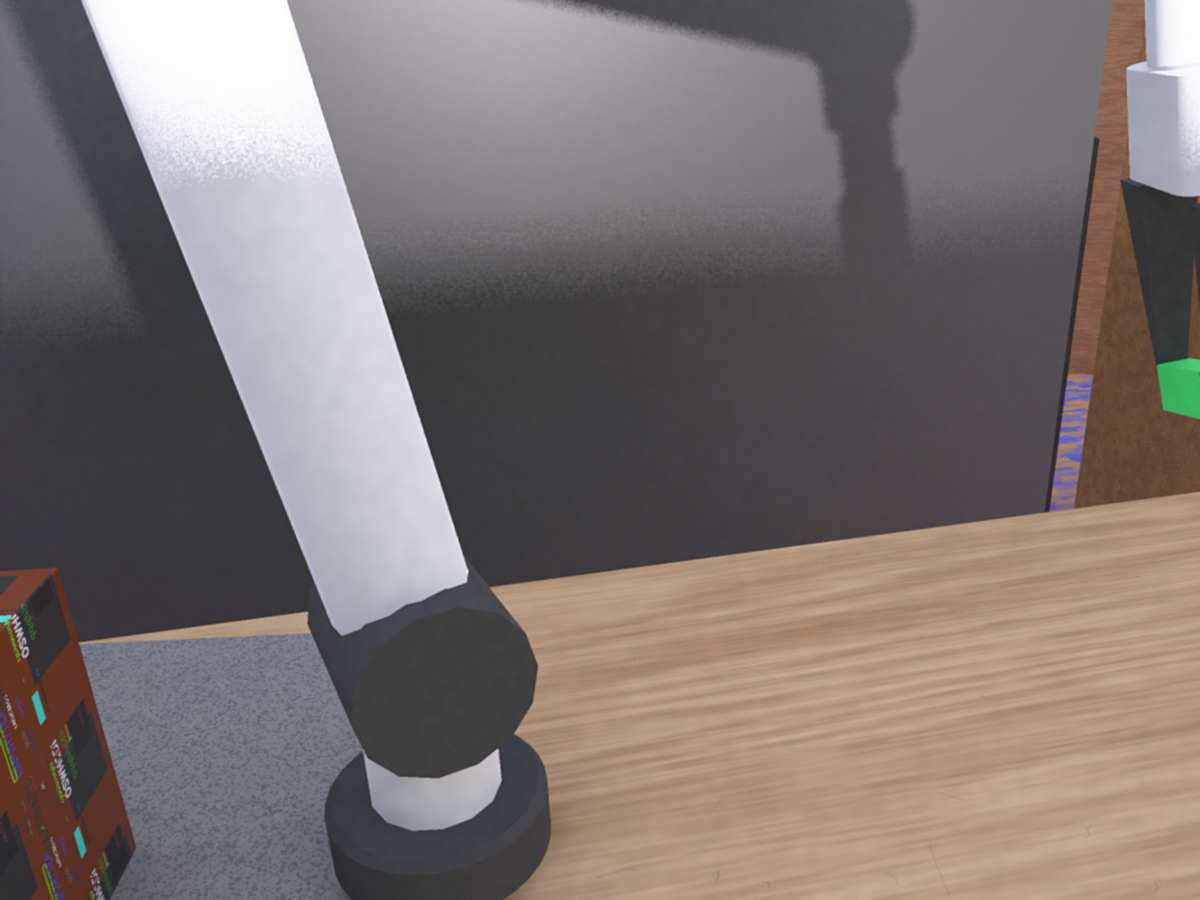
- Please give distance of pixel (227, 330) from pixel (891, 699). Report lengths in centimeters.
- 40.9 cm
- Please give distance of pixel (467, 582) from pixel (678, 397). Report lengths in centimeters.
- 65.9 cm
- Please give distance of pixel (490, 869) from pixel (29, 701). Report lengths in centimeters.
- 20.0 cm
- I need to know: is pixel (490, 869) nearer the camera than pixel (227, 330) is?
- no
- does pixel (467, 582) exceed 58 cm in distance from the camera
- no
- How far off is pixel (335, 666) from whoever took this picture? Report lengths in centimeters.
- 42.5 cm
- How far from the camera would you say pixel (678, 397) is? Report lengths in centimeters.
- 107.0 cm
